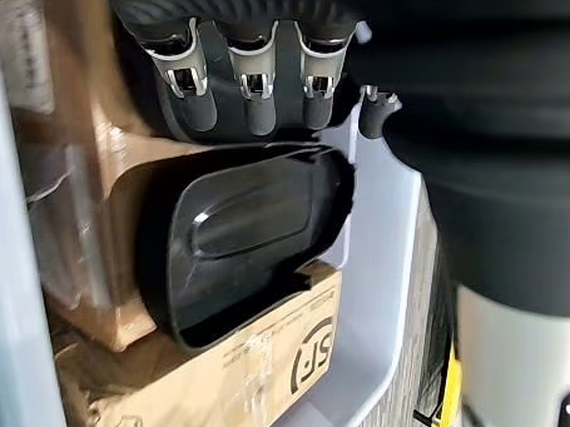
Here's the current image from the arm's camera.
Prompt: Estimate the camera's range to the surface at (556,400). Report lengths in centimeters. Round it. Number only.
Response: 6

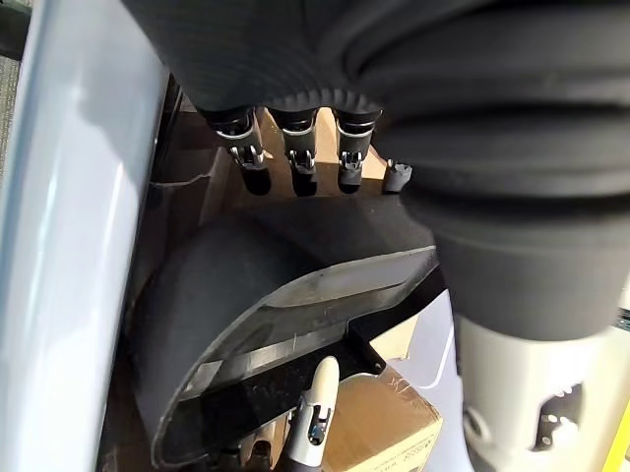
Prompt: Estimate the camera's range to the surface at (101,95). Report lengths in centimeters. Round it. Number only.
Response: 8

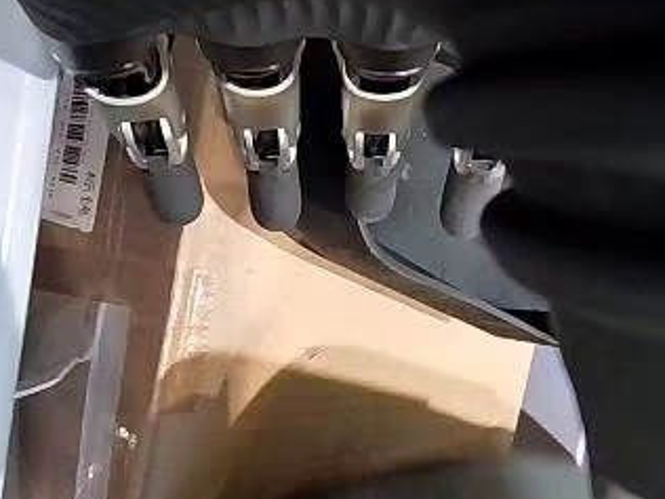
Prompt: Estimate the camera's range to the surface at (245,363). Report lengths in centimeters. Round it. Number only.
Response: 21

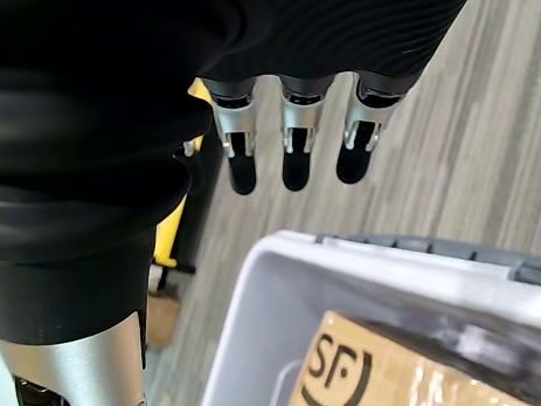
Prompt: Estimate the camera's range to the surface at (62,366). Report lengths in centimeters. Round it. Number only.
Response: 7

